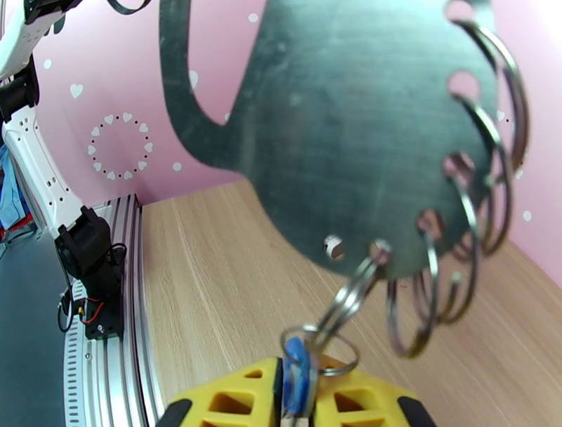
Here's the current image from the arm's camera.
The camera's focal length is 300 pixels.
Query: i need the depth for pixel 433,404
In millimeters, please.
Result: Maybe 273 mm.
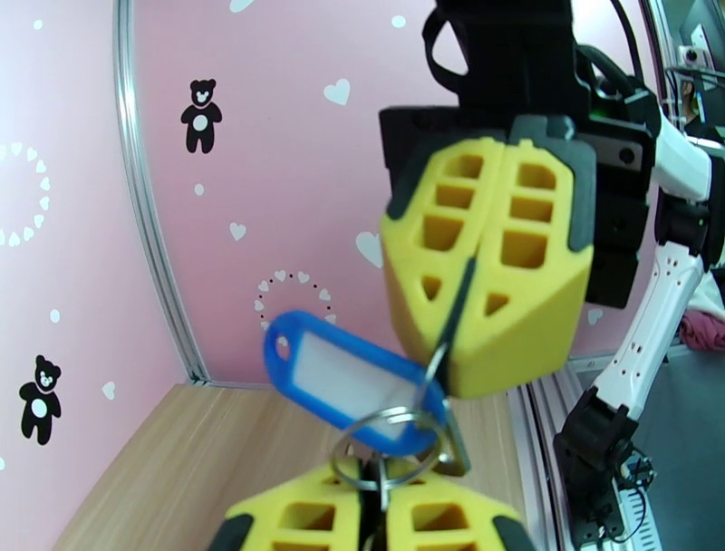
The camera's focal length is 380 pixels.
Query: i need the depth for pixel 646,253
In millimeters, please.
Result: Maybe 564 mm.
